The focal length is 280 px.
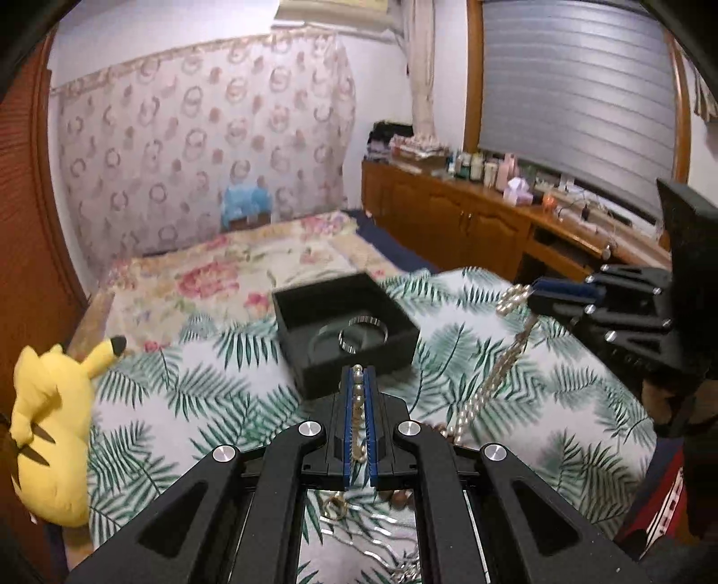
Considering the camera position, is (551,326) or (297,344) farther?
(551,326)

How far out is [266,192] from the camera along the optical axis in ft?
6.130

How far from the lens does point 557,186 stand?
1.247 metres

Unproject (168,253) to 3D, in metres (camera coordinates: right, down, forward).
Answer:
(-0.963, -0.267, 1.141)

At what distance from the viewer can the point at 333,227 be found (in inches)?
54.97

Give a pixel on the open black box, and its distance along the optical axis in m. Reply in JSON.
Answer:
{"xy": [395, 338], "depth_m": 0.268}

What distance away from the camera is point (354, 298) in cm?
37.1

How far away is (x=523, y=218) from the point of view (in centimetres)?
109.9

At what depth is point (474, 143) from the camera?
161.0 cm

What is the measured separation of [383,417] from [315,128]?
218.8 centimetres

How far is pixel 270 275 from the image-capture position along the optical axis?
1.020 m

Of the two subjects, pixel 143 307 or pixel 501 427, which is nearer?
pixel 501 427

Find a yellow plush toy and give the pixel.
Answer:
(49,426)

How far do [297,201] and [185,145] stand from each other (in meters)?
1.003

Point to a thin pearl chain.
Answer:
(357, 404)

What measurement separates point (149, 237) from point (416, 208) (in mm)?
1944

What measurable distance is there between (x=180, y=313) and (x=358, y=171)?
189.4 cm

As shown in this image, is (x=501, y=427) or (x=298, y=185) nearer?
(x=501, y=427)

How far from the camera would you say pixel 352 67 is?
1.575 meters

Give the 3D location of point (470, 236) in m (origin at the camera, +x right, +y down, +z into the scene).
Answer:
(0.620, -0.387, 1.424)
